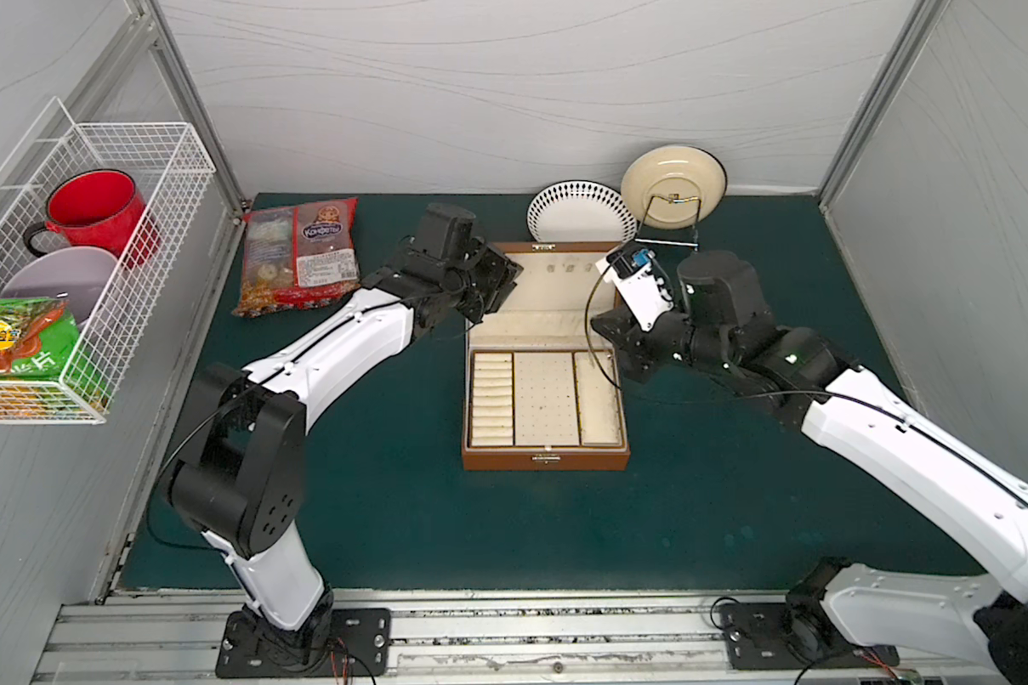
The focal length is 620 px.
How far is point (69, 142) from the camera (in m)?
0.75
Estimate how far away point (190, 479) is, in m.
0.48
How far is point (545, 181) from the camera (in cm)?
121.0
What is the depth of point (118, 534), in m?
0.88
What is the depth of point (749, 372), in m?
0.56
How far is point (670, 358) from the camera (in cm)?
65.5
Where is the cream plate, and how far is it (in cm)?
(668, 188), 105.5 cm
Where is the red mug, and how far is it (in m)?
(95, 207), 0.663 m
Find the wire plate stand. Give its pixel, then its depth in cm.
(638, 237), 113.3 cm
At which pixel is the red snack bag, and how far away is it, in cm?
(303, 254), 109.1 cm
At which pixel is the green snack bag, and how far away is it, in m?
(23, 355), 0.545 m
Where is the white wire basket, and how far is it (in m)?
(37, 308), 0.558 m
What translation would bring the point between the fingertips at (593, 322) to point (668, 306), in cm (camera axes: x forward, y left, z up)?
-7.0, -7.4, 2.6
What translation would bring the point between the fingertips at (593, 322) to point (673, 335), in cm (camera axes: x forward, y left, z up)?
-11.6, -6.7, 0.0
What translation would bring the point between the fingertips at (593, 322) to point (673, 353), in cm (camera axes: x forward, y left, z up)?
-11.6, -6.7, -1.9
